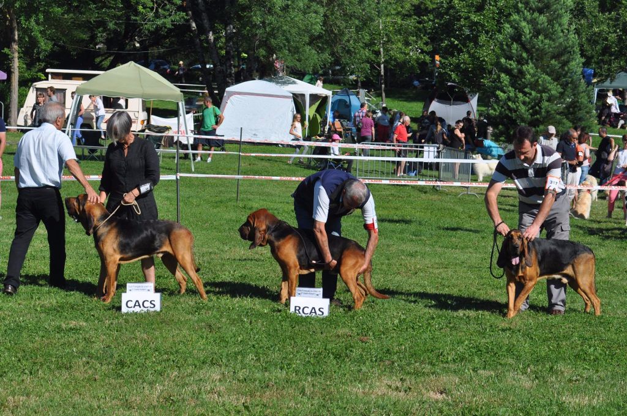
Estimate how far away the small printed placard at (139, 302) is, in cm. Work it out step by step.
Opposite edges: (121, 303), (161, 302)
Real size ≈ 35.1 cm
Apparent size = √((161 − 121)² + (303 − 302)²) = 40 px
Focal length ≈ 740 px
Distance from the camera = focal length × real size ÷ apparent size = 740 × 35.1 ÷ 40 = 649.4 cm
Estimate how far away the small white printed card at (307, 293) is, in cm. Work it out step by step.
Opposite edges: (296, 292), (322, 293)
Real size ≈ 23.8 cm
Apparent size = √((322 − 296)² + (293 − 292)²) = 26 px
Distance from the camera = focal length × real size ÷ apparent size = 740 × 23.8 ÷ 26 = 677.4 cm
